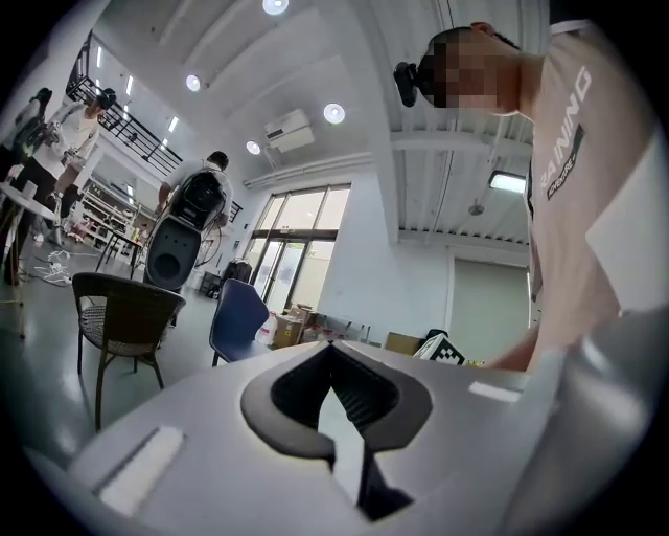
Question: Please report the distance between the lens and the point at [399, 179]. (Unit: m) Round it. Leave out the unit.
Answer: 1.8

Question: How far is the point at [239, 325] to the point at [358, 227]? (Unit: m) Round it. Leave out the unit.
Answer: 3.1

Question: Along the viewing direction, how far away is the point at [305, 229]? (Unit: m) Round it. Leave out the unit.
Answer: 4.4

Question: Is the point at [438, 144] further away from the camera than the point at [239, 325]? Write 1 for yes and 0 for no.
Answer: 1

Question: How far apart are the point at [438, 144] and the point at [387, 339] in real space, point to point? (Unit: m) Round it. Leave out the unit.
Answer: 2.8

Question: Determine whether the point at [358, 227] is positioned at a distance of less than 5 m from the camera. Write 1 for yes and 0 for no.
Answer: 1

Question: how far away is the point at [387, 339] from the camera in this shot
(Unit: m) Round it. Leave out the unit.
Answer: 2.5

